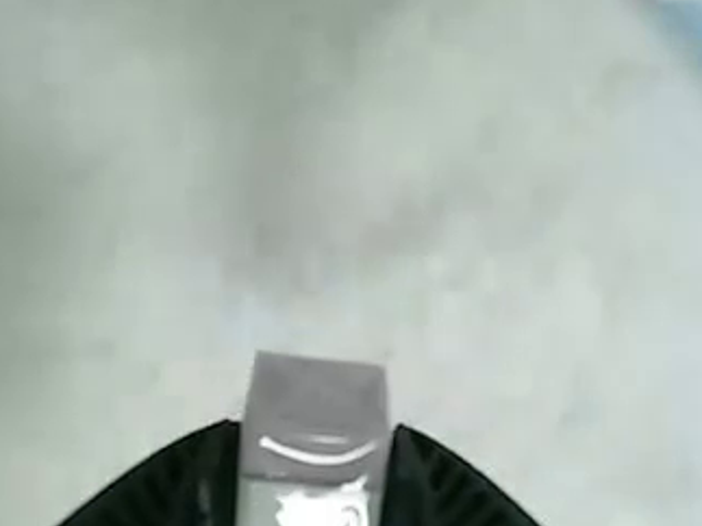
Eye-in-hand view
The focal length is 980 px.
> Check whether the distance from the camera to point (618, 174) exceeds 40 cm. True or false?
False
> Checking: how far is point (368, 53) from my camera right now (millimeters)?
165 mm
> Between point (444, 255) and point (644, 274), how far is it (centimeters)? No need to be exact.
4 cm
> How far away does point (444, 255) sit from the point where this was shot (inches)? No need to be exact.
7 in
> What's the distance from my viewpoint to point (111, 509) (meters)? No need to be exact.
0.11 m
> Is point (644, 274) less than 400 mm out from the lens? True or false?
True
